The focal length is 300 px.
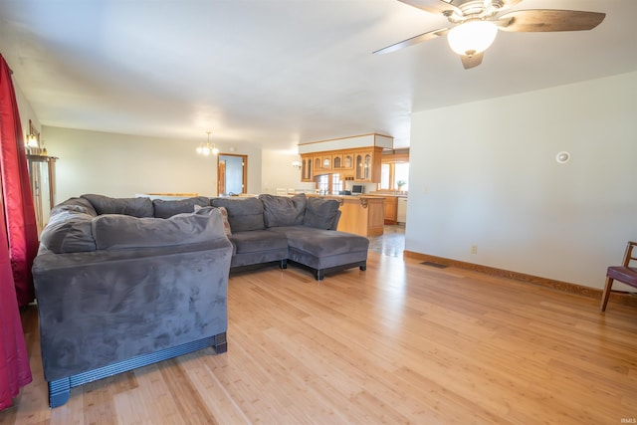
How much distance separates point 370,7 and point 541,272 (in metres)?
3.64

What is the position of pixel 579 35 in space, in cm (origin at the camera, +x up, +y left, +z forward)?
(135, -199, 229)

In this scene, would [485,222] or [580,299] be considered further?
[485,222]

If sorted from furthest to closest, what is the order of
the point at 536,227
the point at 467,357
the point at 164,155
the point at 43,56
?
the point at 164,155
the point at 536,227
the point at 43,56
the point at 467,357

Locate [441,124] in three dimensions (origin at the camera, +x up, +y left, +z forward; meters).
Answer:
(1.34, -1.88, 4.57)

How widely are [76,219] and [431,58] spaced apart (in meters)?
3.07

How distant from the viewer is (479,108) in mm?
4145

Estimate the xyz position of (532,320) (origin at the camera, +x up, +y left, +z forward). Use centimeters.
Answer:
(-97, -192, 269)

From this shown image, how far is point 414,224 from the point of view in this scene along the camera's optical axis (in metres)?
4.98

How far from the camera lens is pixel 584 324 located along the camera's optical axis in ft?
8.63

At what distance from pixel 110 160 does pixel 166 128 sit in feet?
7.42

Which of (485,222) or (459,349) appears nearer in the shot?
(459,349)

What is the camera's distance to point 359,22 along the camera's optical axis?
2.16 meters

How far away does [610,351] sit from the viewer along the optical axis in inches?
86.7

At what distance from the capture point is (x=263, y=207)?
14.6 ft

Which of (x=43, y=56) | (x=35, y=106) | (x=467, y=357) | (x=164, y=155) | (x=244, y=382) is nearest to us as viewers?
(x=244, y=382)

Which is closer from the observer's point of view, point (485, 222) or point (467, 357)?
point (467, 357)

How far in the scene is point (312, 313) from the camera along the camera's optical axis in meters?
2.71

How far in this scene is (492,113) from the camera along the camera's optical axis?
4.02 m

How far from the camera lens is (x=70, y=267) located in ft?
4.94

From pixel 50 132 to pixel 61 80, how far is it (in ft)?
15.5

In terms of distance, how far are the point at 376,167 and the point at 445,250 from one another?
9.61 ft

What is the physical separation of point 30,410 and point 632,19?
4.31m
